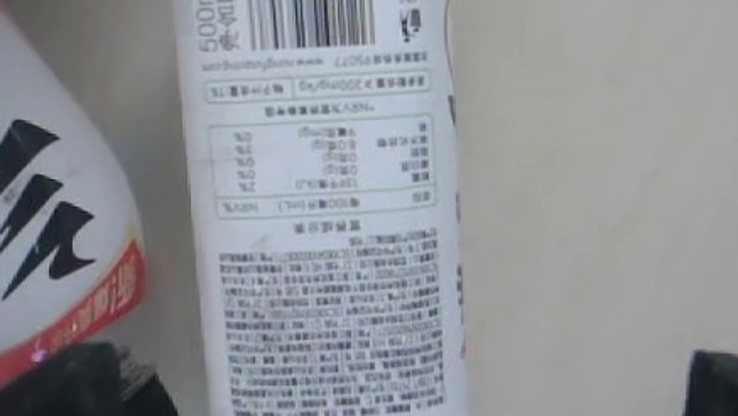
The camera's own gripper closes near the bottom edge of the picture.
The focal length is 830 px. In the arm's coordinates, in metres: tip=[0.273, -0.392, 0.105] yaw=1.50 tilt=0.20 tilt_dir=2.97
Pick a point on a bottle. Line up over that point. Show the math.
Bottle: at (323, 205)
Where the gripper would land: (406, 293)
Offset right in the picture ≈ -0.017 m
Offset up in the picture ≈ 0.019 m
Picture right, in the arm's axes = (cos(yaw), sin(yaw)) = (cos(1.50), sin(1.50)) = (0.071, 0.997)
Picture up, in the arm's axes = (-sin(yaw), cos(yaw)) = (-0.997, 0.071)
Move = offset right × picture right + offset up × picture up = -0.017 × (0.071, 0.997) + 0.019 × (-0.997, 0.071) = (-0.020, -0.016) m
New position = tip + move = (0.273, -0.392) + (-0.020, -0.016) = (0.253, -0.408) m
Distance to move = √((-0.020)² + (-0.016)²) = 0.026 m
Lined up before moving (within 0.02 m)? 0.026 ≥ 0.02, so no
